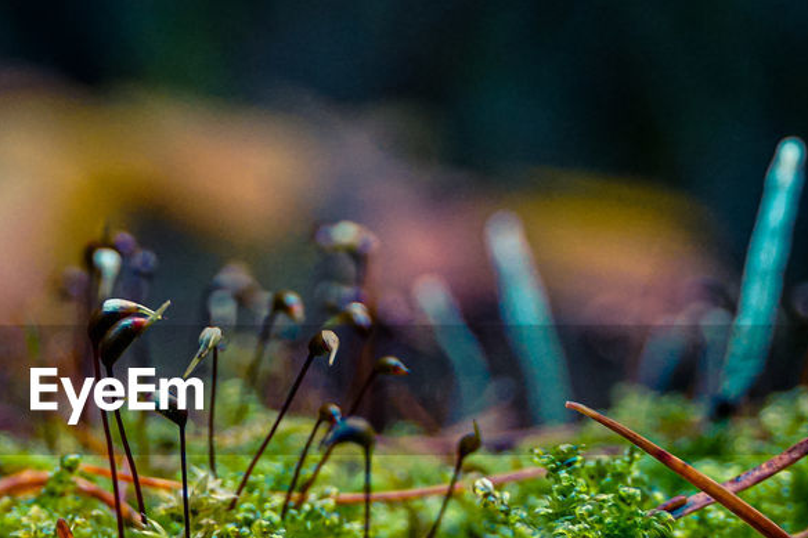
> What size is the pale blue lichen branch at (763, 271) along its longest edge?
close to 3.0 cm
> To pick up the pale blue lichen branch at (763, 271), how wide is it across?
It measures about 0.4 cm.
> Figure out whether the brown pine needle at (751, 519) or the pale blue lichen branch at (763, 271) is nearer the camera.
the brown pine needle
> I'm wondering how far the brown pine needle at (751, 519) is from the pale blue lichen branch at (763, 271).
About 4.7 cm.
